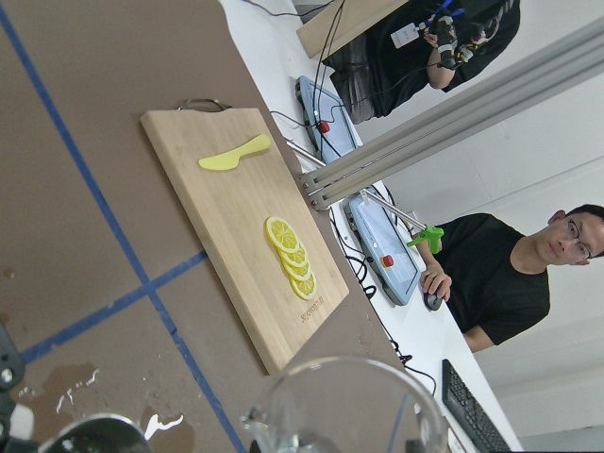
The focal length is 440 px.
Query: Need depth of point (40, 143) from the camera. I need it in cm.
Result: 38.8 cm
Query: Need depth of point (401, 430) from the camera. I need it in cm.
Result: 14.2 cm
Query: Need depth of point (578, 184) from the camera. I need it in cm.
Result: 225.4 cm
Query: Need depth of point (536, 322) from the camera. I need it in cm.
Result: 152.6 cm
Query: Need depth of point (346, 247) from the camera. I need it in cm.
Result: 102.4 cm
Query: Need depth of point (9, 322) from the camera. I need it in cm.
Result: 31.4 cm
